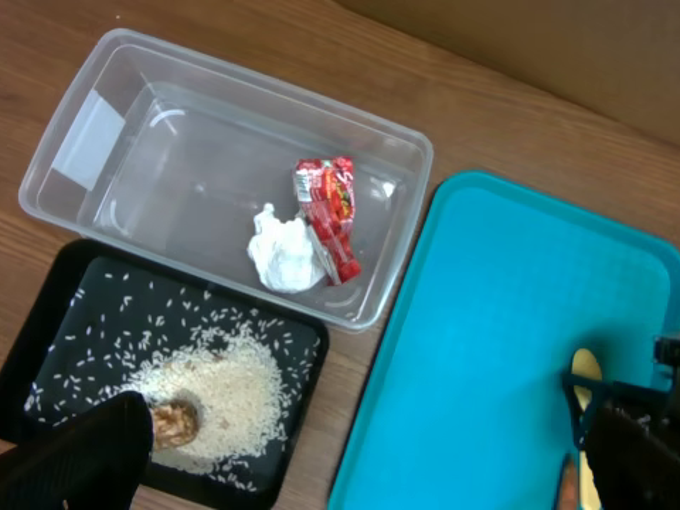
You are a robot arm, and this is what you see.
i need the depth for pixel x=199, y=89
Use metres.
0.485 metres
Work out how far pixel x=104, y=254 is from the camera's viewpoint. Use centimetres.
48.1 centimetres
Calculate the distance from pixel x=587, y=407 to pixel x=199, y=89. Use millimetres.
491 millimetres
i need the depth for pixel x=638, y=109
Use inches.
19.6 inches
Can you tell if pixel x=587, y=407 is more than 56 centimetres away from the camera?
no
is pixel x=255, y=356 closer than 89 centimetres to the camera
yes
